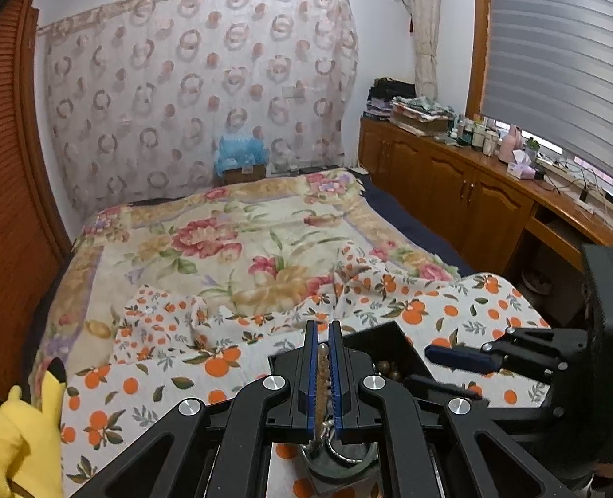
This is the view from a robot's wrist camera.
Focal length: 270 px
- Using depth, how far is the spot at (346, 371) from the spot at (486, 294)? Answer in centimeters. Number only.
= 38.0
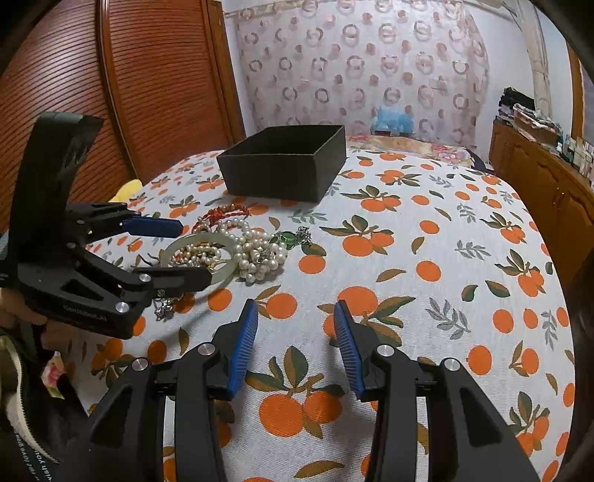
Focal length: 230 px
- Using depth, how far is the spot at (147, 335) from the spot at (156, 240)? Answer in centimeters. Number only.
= 13.7
